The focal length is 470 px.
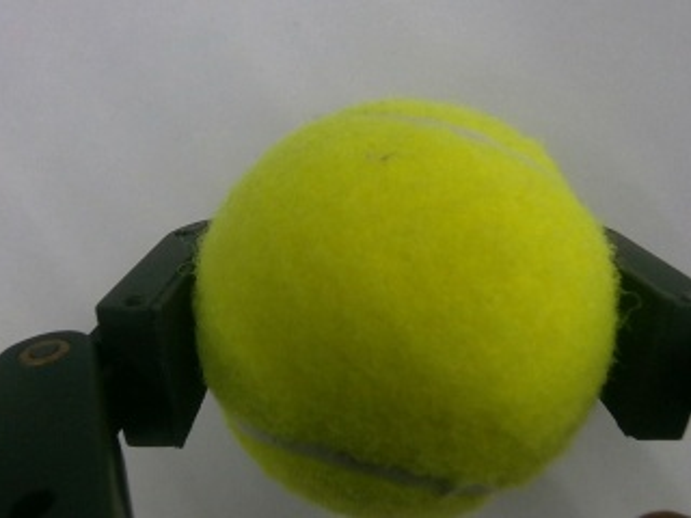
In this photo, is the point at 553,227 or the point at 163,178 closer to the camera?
the point at 553,227

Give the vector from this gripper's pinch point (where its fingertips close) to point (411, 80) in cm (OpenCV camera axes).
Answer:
(0.5, -5.2, 0.1)

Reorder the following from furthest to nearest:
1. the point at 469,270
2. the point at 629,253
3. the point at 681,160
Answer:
the point at 681,160 → the point at 629,253 → the point at 469,270

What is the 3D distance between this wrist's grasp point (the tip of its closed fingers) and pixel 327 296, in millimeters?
49

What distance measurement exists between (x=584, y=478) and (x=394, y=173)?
9.0 centimetres

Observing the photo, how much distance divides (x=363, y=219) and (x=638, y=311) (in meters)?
0.05

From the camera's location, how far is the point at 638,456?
0.11 metres

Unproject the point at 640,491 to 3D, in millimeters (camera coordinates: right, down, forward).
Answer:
(69, 54, 107)

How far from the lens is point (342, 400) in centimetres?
6.6

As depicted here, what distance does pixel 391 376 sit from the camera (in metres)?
0.06

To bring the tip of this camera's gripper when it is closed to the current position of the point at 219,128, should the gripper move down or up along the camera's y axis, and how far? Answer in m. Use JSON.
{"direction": "up", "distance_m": 0.041}

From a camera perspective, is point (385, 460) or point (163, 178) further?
point (163, 178)

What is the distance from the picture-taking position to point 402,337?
6.3 centimetres

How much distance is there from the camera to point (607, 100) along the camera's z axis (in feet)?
0.35

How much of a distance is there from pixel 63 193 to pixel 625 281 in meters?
0.13

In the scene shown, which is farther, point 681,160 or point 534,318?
point 681,160

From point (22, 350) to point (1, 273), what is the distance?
0.218ft

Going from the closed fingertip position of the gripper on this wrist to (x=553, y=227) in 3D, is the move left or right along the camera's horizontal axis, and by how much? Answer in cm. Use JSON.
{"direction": "right", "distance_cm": 2.0}

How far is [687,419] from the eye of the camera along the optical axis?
78 mm

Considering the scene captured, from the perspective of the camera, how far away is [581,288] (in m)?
0.07

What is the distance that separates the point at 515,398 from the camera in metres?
0.06

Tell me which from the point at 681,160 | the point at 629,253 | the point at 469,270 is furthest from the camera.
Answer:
the point at 681,160

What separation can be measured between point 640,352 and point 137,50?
131 mm

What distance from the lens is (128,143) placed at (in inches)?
4.74

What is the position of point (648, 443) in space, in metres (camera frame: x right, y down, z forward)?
(0.070, 0.043, 0.107)

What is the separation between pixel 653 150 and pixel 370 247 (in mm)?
83

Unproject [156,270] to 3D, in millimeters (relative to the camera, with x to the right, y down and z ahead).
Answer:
(-33, 2, 83)
